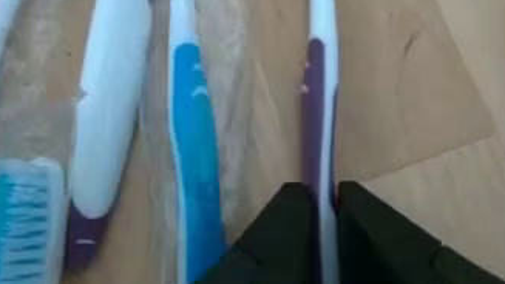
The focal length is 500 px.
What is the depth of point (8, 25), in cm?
10.0
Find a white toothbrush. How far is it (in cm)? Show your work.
Pixel: (111, 76)
Edge pixels: (85, 48), (146, 59)
Size in the image = sqrt((146 - 85)^2 + (59 - 48)^2) = 62 px
Actual size: about 1.2 cm
Depth = focal length * actual size / size in the image = 500 * 1.2 / 62 = 9.7 cm
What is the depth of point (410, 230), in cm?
7.9
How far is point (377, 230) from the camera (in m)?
0.079
